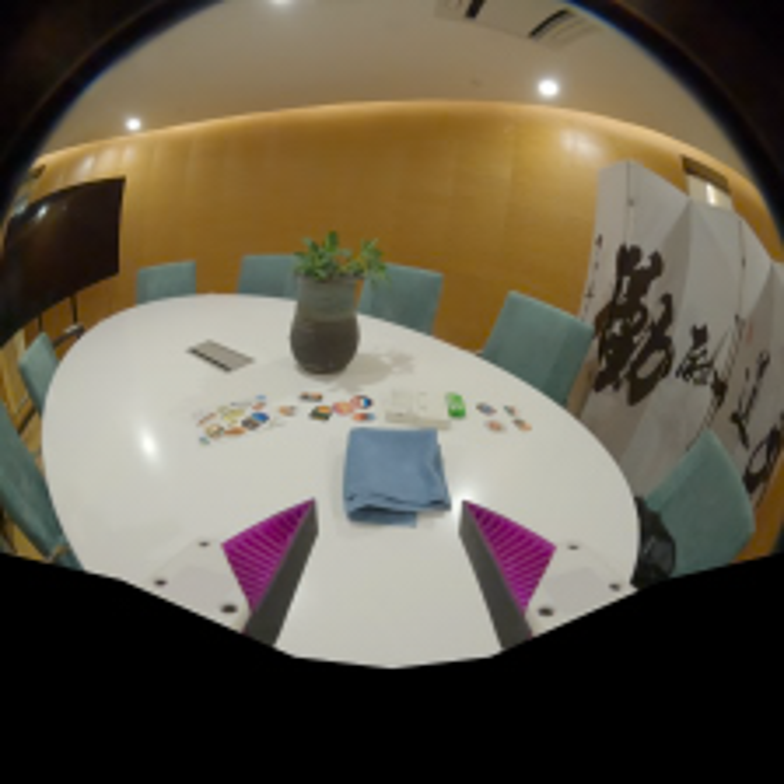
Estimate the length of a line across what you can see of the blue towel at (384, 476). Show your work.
Real size ≈ 17.0 cm
Edges: (344, 476), (442, 476)
Apparent size = 442 − 344 = 98 px
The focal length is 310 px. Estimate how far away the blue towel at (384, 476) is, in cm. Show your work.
Depth = focal length × real size ÷ apparent size = 310 × 17.0 ÷ 98 = 53.8 cm
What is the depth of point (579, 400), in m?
1.398
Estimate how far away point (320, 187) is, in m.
2.615
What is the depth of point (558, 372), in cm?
120.3
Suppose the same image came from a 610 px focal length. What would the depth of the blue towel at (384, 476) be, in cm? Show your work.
Depth = focal length × real size ÷ apparent size = 610 × 17.0 ÷ 98 = 105.8 cm
